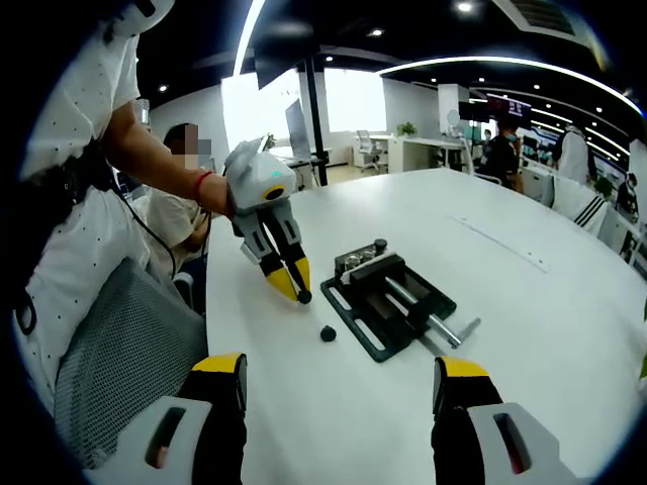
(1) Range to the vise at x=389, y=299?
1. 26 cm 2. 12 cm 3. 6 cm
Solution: 1
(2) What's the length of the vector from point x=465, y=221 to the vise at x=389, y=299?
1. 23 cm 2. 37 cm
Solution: 2
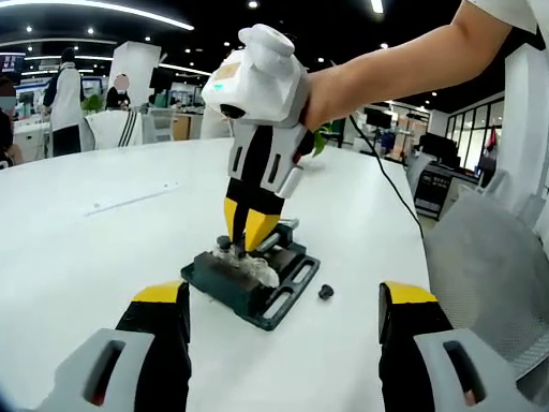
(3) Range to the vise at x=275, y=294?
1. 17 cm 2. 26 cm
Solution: 2
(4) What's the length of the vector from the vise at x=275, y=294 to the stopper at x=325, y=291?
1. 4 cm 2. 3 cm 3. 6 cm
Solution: 3
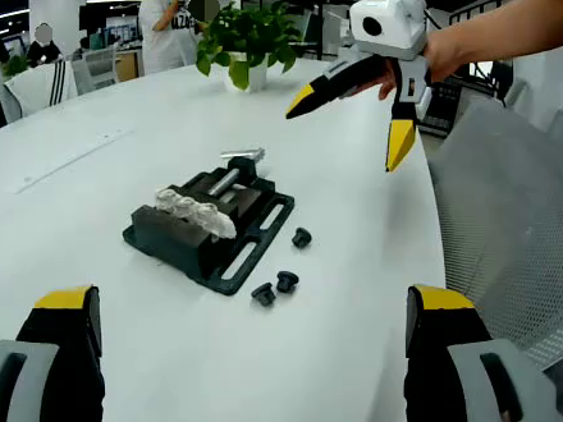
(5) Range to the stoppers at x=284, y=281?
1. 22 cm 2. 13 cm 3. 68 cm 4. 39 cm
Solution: 1
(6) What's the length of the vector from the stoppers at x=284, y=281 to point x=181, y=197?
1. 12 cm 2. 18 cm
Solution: 1
